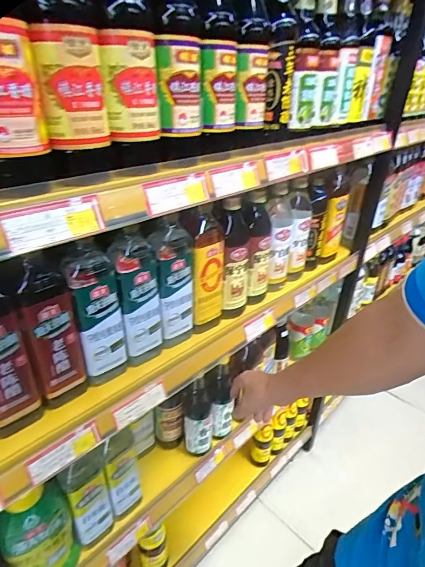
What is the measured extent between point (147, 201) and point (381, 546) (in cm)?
43.1

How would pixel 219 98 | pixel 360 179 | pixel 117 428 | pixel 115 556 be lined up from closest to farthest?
1. pixel 219 98
2. pixel 117 428
3. pixel 115 556
4. pixel 360 179

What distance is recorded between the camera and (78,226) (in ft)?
1.171

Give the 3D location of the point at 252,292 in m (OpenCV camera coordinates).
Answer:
(0.080, 0.019, 0.728)

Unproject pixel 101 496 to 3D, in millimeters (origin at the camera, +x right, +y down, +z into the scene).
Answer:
(-185, 357, 612)

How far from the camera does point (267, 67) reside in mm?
512

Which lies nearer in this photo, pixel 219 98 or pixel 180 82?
pixel 180 82

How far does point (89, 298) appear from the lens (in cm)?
47.3

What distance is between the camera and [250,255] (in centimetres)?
67.1

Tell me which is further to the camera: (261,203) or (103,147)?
(261,203)

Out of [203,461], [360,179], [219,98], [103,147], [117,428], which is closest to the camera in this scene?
[103,147]

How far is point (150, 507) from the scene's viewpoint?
0.703 meters

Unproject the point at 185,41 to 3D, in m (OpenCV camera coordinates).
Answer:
(-0.029, -0.258, 0.390)

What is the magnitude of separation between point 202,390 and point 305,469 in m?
0.836

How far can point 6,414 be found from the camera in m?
0.445

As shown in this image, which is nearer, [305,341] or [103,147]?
[103,147]

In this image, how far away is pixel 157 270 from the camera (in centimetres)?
53.3

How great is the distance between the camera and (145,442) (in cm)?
77.6

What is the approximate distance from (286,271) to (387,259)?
71.9cm

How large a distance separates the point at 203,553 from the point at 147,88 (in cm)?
114.3

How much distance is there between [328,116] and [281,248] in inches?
9.94

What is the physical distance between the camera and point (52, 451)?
45.9cm

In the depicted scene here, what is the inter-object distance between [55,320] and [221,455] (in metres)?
0.549
